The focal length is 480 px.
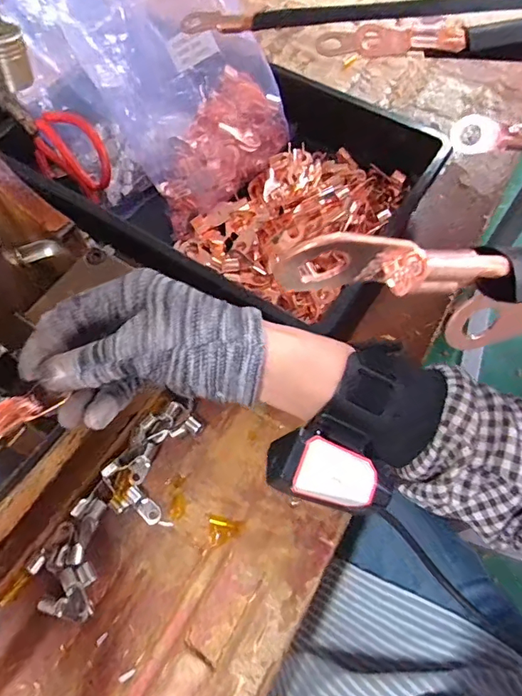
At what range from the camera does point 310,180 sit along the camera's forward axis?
0.460m

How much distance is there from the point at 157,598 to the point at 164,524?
0.155 ft

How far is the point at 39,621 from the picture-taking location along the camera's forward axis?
32.5 cm

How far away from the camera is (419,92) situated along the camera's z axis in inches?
21.32

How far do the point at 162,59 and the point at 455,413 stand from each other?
393 millimetres

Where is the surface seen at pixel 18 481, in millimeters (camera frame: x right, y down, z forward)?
(-141, 78, 281)

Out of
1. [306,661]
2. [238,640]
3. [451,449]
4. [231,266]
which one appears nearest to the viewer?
[451,449]

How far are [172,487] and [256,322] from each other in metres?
0.177

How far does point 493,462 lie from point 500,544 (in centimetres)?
6.6

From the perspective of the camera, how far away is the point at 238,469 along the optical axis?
366 mm

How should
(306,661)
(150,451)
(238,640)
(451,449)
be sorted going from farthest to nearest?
1. (306,661)
2. (150,451)
3. (238,640)
4. (451,449)

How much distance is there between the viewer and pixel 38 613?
32.6cm

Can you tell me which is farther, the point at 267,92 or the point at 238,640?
the point at 267,92

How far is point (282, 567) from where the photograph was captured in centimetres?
33.6

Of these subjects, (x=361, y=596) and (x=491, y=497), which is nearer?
(x=491, y=497)

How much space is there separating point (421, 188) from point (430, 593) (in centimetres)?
39.3

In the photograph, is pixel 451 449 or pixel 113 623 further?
pixel 113 623

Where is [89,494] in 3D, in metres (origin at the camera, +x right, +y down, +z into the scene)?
(-0.126, 0.108, 0.353)

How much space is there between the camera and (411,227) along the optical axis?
473mm

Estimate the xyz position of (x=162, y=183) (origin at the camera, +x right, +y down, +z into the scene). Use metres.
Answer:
(-0.091, -0.153, 0.442)

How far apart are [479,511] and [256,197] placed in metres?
0.334

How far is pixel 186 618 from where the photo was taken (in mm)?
326

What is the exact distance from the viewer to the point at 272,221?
438mm
